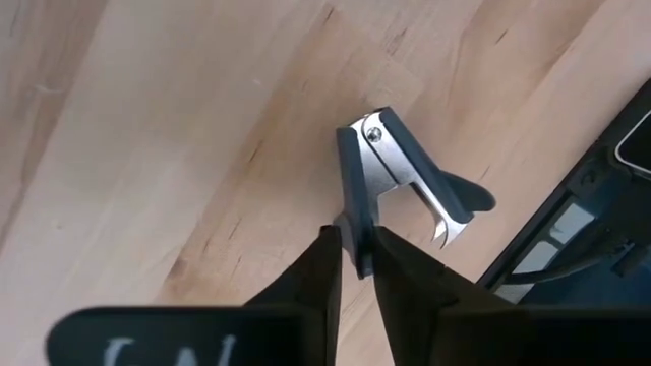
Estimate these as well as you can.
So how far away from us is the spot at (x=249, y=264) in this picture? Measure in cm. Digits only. 12.9
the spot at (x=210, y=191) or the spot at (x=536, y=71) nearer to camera spot at (x=210, y=191)
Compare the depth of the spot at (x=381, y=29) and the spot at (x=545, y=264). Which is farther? spot at (x=545, y=264)
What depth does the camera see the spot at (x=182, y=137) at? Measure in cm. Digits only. 10.0
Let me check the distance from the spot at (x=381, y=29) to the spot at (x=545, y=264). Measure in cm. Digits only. 15.6
